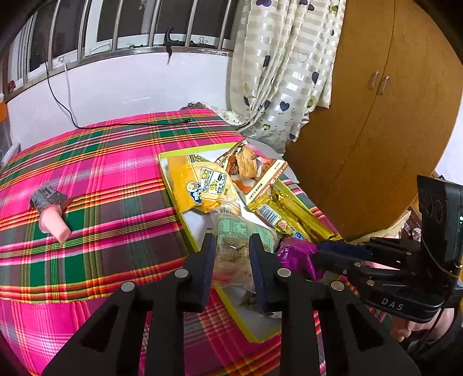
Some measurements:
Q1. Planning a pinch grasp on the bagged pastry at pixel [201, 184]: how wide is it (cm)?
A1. about 6.9 cm

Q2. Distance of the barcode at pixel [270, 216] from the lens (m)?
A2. about 0.225 m

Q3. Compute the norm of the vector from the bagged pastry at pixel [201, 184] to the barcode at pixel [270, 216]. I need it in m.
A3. about 0.097 m

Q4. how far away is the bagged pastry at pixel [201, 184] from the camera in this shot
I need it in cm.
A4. about 19.9 cm

